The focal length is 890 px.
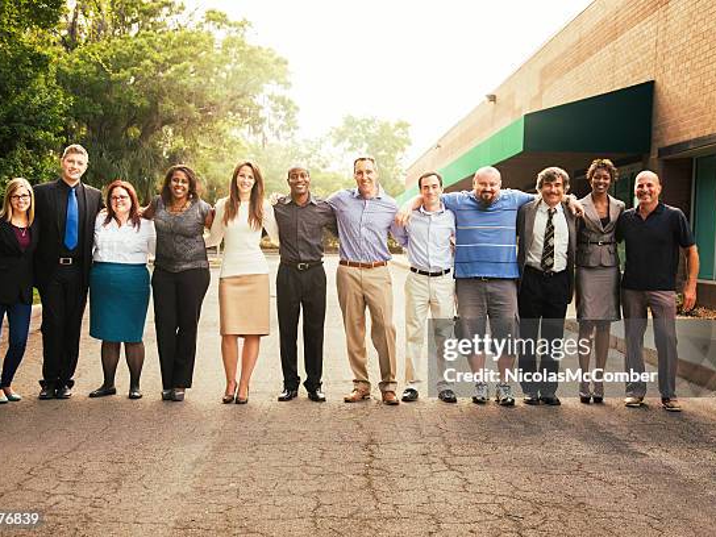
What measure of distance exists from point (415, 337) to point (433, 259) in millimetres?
670

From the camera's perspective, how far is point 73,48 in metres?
34.2

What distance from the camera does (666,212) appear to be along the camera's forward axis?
733cm

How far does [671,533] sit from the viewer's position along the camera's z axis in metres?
4.21

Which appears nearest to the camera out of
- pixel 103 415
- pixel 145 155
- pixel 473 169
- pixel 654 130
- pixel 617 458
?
pixel 617 458

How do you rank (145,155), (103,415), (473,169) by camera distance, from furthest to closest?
(145,155), (473,169), (103,415)

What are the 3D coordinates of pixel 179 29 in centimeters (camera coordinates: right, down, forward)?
(-741, -992, 3679)

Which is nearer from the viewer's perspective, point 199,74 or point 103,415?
point 103,415

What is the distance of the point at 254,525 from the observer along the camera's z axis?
13.9ft

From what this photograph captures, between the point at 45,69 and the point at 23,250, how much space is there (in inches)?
574

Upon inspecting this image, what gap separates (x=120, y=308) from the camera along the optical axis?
7.42 metres

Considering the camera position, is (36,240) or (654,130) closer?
(36,240)

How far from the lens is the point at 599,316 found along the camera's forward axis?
7377 mm

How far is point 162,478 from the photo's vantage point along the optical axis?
199 inches

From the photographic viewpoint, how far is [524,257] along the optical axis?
7293 millimetres

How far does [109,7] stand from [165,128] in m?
5.48

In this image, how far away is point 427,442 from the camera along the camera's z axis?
19.4 ft

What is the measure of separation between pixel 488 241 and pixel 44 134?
15669 millimetres

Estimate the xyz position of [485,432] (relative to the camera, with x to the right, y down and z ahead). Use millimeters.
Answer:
(893, 1153, 6237)

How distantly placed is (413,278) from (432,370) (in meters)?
1.11

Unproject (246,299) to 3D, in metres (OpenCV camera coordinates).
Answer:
(-0.93, 0.26, 7.40)

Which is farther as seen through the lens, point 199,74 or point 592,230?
point 199,74

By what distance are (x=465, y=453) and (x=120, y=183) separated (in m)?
3.79
